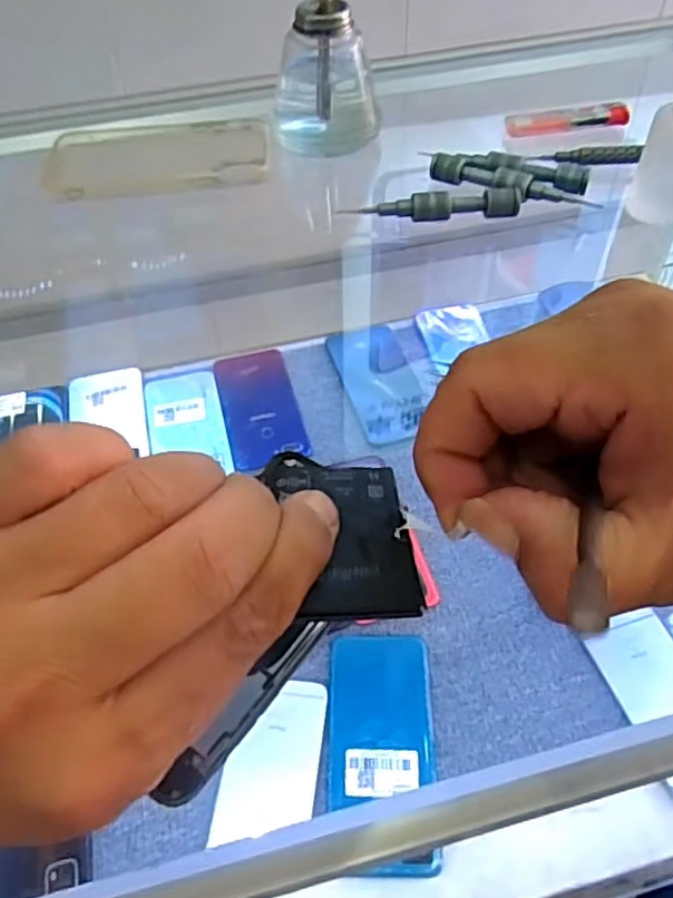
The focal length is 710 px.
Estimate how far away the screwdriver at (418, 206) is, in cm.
43.7
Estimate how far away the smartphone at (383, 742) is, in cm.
50.6
